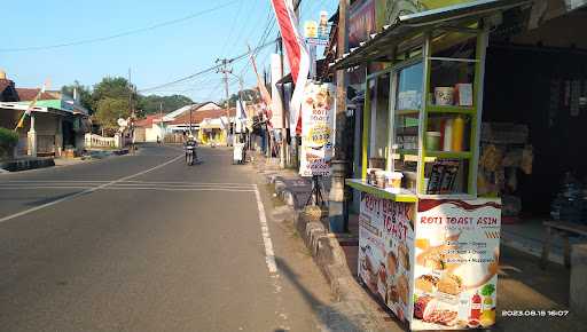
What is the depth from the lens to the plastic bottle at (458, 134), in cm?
444.1
